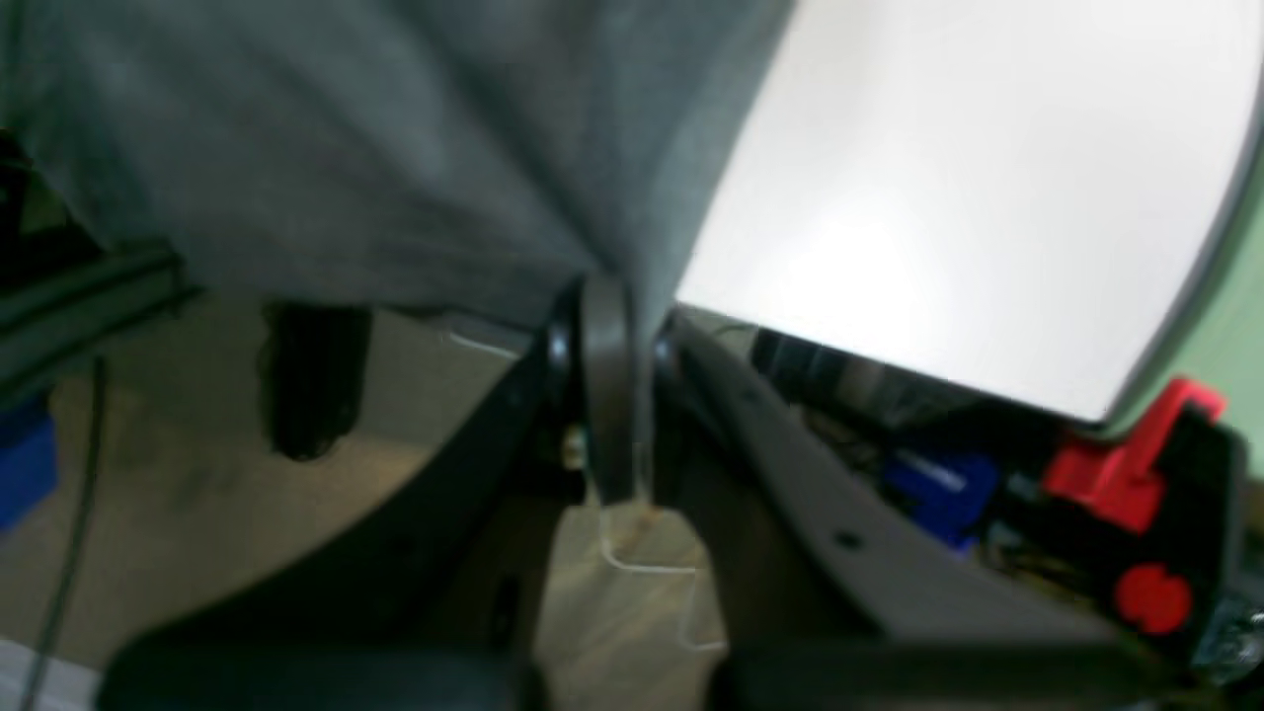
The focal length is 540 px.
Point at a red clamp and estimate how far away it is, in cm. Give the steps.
Location: (1136, 474)
Edges: (1089, 511), (1173, 379)
Apparent span = √((1173 - 1089)² + (511 - 379)²) = 156 px
True span ≈ 5.4 cm
Depth = focal length × true span / apparent span = 540 × 5.4 / 156 = 18.7 cm
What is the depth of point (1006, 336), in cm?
16.9
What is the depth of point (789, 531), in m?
0.060
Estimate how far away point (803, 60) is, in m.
0.128
